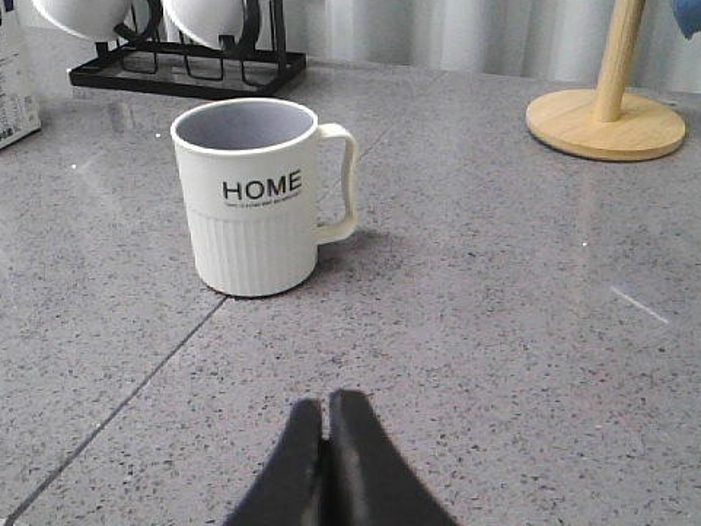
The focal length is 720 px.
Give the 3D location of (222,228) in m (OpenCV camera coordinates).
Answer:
(-0.071, -0.019, 0.396)

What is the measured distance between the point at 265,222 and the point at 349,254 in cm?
8.7

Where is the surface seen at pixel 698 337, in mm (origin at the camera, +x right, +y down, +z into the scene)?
(185, 39, 394)

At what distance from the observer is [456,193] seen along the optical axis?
0.534 metres

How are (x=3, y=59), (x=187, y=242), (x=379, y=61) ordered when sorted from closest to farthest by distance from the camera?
(x=187, y=242) → (x=3, y=59) → (x=379, y=61)

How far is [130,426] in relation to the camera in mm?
338

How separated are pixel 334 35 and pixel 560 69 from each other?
9.96 inches

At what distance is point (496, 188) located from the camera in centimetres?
54.1

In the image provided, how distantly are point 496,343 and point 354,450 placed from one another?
1.003ft

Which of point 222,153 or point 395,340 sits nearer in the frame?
point 222,153

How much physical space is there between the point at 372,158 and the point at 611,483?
1.117 feet

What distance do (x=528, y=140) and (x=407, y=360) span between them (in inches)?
12.10

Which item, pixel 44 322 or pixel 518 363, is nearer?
pixel 518 363

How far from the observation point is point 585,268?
1.476 feet

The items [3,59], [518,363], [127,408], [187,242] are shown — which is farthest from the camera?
[3,59]

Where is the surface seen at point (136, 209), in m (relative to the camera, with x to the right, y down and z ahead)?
(-0.157, -0.039, 0.518)

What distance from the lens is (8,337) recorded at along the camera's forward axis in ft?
1.292

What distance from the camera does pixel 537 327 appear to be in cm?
40.1

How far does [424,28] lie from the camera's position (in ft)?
2.576

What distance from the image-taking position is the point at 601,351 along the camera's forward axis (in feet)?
1.258

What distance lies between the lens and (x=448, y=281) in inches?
17.25

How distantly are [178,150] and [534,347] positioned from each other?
8.54 inches

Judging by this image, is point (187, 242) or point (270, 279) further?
point (187, 242)
